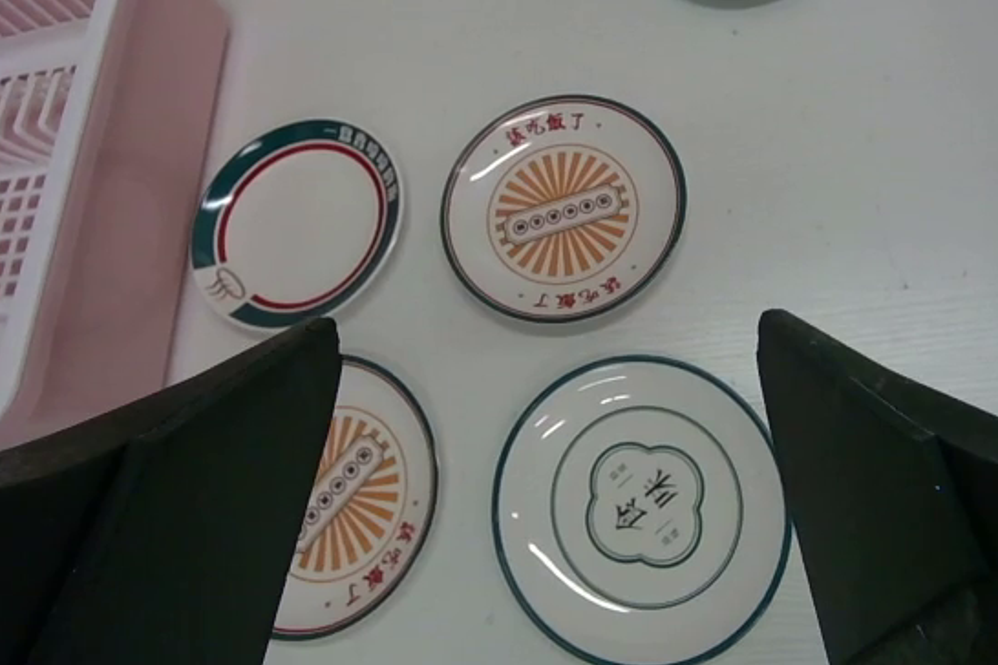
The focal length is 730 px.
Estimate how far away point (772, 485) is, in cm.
42.7
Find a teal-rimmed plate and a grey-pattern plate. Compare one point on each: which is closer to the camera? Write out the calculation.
Teal-rimmed plate: at (298, 221), depth ≈ 57.2 cm
Grey-pattern plate: at (642, 508), depth ≈ 43.9 cm
Depths: 43.9 < 57.2
Closer to the camera: grey-pattern plate
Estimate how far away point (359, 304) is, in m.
0.54
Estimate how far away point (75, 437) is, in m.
0.09
